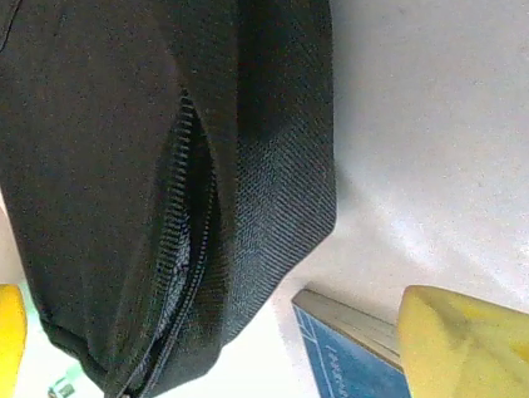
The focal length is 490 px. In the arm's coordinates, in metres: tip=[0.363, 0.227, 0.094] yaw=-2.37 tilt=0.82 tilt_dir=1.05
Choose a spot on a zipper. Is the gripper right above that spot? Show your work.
Zipper: pixel (189, 138)
Where the gripper would land: (416, 134)
Gap right in the image ≈ -0.025 m
Gap up in the image ≈ 0.017 m
Image right, in the arm's axes = (cos(yaw), sin(yaw)) = (cos(-2.37), sin(-2.37)) = (-0.717, -0.697)
Image up, in the arm's axes = (-sin(yaw), cos(yaw)) = (0.697, -0.717)
Move = gap right * image right + gap up * image up = -0.025 * (-0.717, -0.697) + 0.017 * (0.697, -0.717) = (0.030, 0.005) m
Target = tip + move = (0.363, 0.227) + (0.030, 0.005) = (0.393, 0.232) m
Length of the move = sqrt(0.030^2 + 0.005^2) = 0.030 m
Lined up (within 0.02 m)? 0.030 >= 0.02, so no
